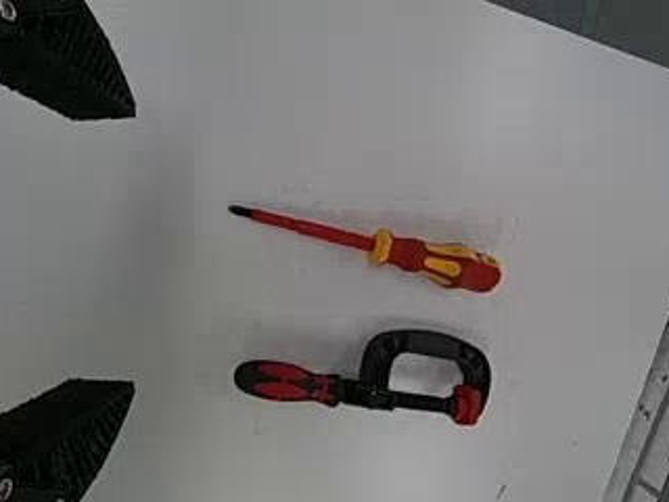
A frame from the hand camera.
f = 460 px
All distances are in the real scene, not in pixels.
Input: Distance of the point at x=561, y=145 relative to the point at x=308, y=249? Reply in plain English.
Output: approx 21.7 cm
Input: Distance of the point at x=157, y=429 relative to the point at x=628, y=233? Reply in plain English.
Output: approx 41.6 cm
Input: Distance of the point at x=331, y=417 relative to the point at x=366, y=139? Reply in plain English.
Output: approx 21.1 cm
Input: Camera-to-point at x=561, y=145 range? Reply in plain English.
Output: The camera is 36.4 cm from the point at x=561, y=145.
Input: How far back from the lens is the point at x=308, y=249? Reply in plain English.
Output: Somewhere near 31.3 cm.
Input: How far off is the point at x=628, y=233 from whoever took this picture? Reply in plain English.
Output: Approximately 41.1 cm.
Input: Check: the point at x=210, y=226 nearer than 20 cm to camera?
Output: No
Input: If I'm looking through this camera, how far away is the point at x=366, y=139? Reply in plain English.
Output: About 30.7 cm from the camera.
